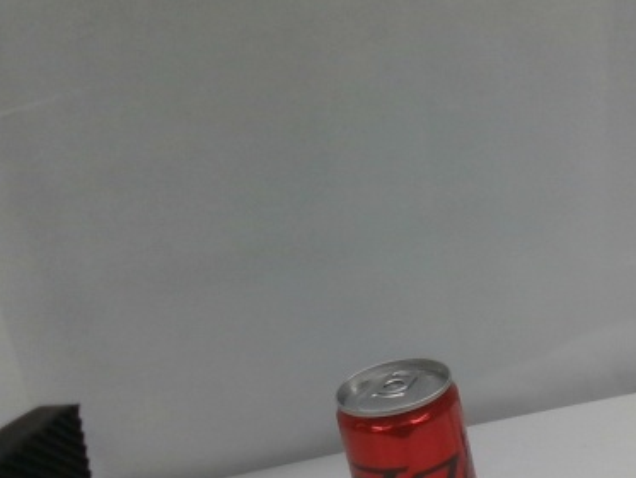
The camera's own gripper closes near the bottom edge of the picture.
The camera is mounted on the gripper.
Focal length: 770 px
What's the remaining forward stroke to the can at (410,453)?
About 15.8 centimeters, forward only.

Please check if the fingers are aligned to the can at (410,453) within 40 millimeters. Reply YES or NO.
NO

